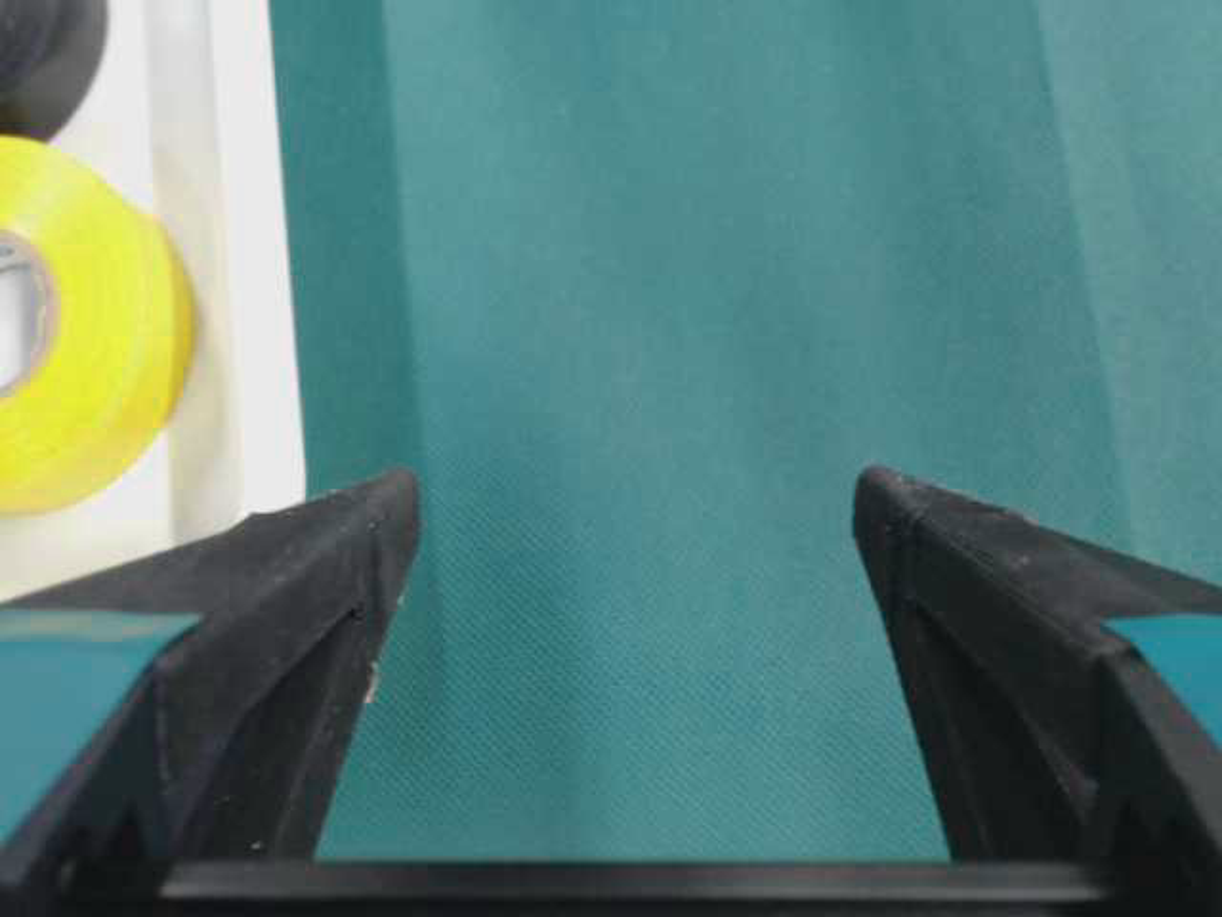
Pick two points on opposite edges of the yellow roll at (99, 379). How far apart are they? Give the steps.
True span ≈ 6.4 cm
Edge pixels: (99, 176), (99, 491)
Span in the image = 491 − 176 = 315 px
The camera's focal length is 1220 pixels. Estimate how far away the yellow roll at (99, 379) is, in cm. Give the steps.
Distance from the camera = focal length × true span / span in the image = 1220 × 6.4 / 315 = 24.8 cm
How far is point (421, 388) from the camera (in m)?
0.250
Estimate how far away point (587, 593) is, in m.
0.239
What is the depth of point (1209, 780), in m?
0.085
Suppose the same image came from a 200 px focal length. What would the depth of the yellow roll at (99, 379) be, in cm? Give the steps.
Distance from the camera = focal length × true span / span in the image = 200 × 6.4 / 315 = 4.1 cm
